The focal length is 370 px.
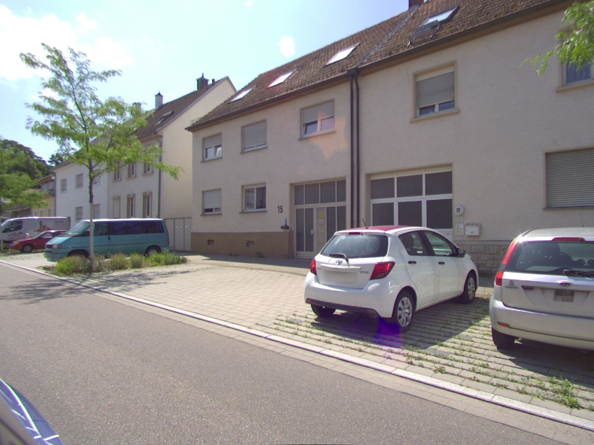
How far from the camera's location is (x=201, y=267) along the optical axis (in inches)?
572

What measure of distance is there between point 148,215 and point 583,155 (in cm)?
2381

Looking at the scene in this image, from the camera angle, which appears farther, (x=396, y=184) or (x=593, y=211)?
(x=396, y=184)

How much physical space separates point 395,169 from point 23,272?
1458cm

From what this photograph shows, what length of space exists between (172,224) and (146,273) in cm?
1040

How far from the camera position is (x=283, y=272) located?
39.9 ft

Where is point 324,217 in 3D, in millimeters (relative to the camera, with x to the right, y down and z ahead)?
(1138, -184, 14920)

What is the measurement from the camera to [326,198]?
48.6 feet

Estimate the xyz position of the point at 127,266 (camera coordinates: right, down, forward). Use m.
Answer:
(-6.38, 1.61, 14.33)

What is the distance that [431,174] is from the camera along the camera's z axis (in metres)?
12.0

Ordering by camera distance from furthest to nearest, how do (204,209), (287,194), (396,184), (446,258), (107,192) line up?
(107,192) → (204,209) → (287,194) → (396,184) → (446,258)

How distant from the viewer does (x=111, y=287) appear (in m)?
10.2

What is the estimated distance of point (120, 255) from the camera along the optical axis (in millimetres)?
15894

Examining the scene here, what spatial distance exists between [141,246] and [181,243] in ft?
19.3

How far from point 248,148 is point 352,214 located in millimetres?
7110

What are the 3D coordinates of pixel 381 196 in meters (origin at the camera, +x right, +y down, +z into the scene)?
(3.08, -0.91, 13.24)

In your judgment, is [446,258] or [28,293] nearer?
[446,258]

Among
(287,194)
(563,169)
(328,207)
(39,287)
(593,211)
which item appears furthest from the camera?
(287,194)

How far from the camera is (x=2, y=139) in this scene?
25.0m

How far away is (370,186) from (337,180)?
1.50 m

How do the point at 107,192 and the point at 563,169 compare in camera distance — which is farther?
the point at 107,192

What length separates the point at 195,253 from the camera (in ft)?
68.1

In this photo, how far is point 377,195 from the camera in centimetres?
1346
